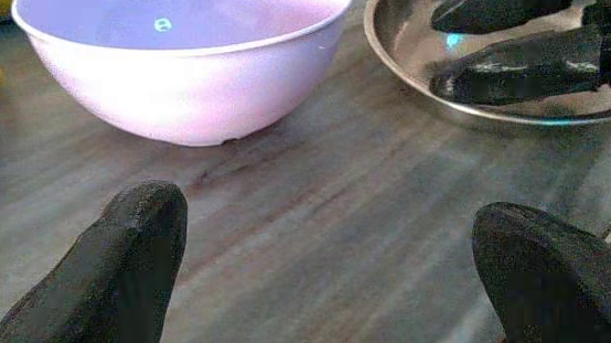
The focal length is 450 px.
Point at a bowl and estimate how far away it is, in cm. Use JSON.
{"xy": [129, 24], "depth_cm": 22.6}
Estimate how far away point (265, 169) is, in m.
0.196
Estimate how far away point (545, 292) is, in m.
0.076
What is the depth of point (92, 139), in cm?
21.1
